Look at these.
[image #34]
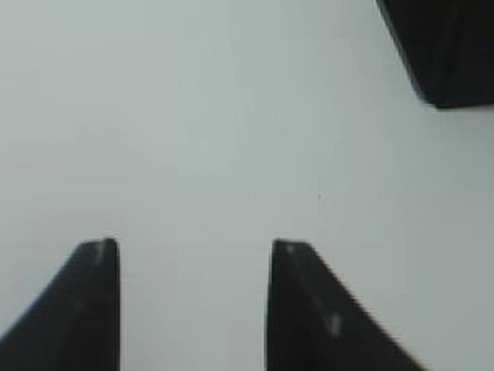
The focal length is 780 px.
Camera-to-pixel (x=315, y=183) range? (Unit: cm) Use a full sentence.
Relative to the camera, pixel (x=315, y=183) sits at a depth of 42.1 cm.
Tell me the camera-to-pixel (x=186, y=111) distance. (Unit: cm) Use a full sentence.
In camera coordinates, pixel (x=186, y=111) has a depth of 44.1 cm.
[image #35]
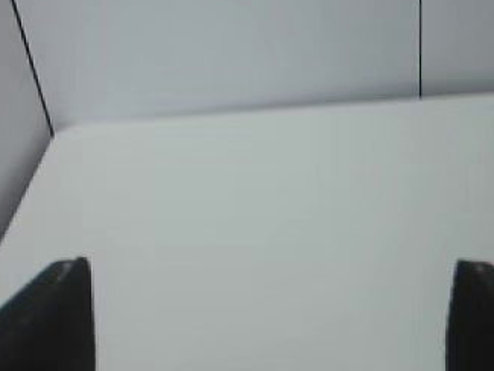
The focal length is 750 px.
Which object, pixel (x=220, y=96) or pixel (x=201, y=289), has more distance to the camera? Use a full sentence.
Of pixel (x=220, y=96) and pixel (x=201, y=289), the one farther from the camera is pixel (x=220, y=96).
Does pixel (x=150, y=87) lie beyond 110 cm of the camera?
No
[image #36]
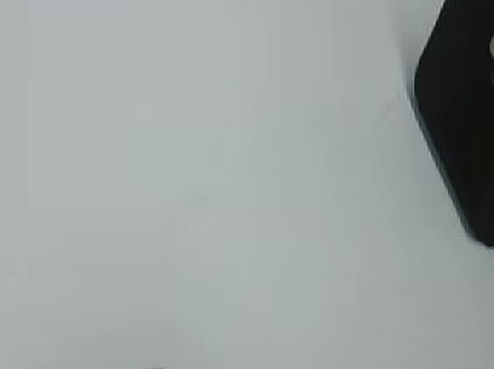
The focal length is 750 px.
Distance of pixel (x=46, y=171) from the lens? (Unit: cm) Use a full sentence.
The estimated depth of pixel (x=46, y=171) from the camera is 48.4 cm.
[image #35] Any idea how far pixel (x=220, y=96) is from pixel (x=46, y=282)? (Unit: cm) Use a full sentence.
Measured in 3D, the distance from pixel (x=220, y=96) to pixel (x=46, y=282) is 67.3 cm.
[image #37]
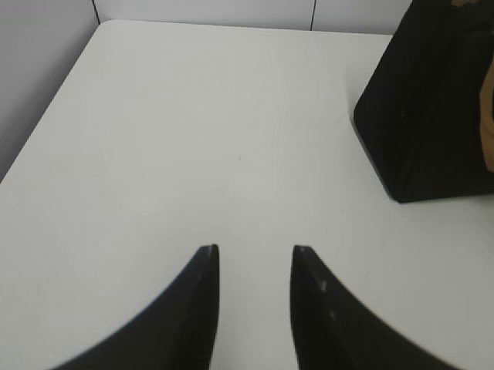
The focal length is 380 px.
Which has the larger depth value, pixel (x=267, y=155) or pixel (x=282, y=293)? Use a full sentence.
Given pixel (x=267, y=155) and pixel (x=282, y=293), the farther one from the lens is pixel (x=267, y=155).
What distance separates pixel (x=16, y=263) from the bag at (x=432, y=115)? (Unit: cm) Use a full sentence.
Taking depth into account, pixel (x=16, y=263) and the bag at (x=432, y=115) are 42.5 cm apart.
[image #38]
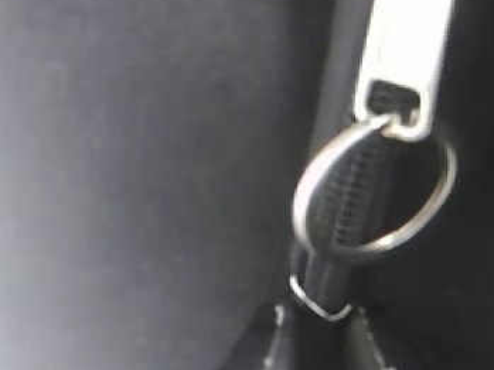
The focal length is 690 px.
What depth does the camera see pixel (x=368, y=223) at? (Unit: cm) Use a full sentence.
The camera is separated from pixel (x=368, y=223) by 10.8 cm.
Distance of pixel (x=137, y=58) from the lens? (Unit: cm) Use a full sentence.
Pixel (x=137, y=58) is at a depth of 12.9 cm.
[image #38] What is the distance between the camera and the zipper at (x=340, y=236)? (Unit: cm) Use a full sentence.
The zipper at (x=340, y=236) lies at roughly 10.8 cm from the camera.
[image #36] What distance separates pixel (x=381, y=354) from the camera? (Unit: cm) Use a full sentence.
Looking through the camera, pixel (x=381, y=354) is about 39.5 cm away.
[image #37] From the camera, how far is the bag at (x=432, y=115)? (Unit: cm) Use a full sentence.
The range from the camera to the bag at (x=432, y=115) is 37.1 cm.
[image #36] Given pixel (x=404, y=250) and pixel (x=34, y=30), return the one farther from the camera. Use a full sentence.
Looking at pixel (x=404, y=250) and pixel (x=34, y=30), the one further back is pixel (x=34, y=30).
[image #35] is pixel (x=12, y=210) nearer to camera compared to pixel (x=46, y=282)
No
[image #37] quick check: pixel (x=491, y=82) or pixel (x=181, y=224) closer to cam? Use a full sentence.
Of pixel (x=491, y=82) and pixel (x=181, y=224), nearest the camera position is pixel (x=491, y=82).
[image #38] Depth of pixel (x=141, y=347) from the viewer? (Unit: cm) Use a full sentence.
The depth of pixel (x=141, y=347) is 14.1 cm.
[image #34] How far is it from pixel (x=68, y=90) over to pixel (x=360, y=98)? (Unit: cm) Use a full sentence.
Measured in 3D, the distance from pixel (x=68, y=90) to pixel (x=360, y=98) is 16.8 cm.
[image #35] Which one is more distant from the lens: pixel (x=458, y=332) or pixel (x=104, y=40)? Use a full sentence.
Looking at pixel (x=458, y=332) and pixel (x=104, y=40), the one further back is pixel (x=104, y=40).
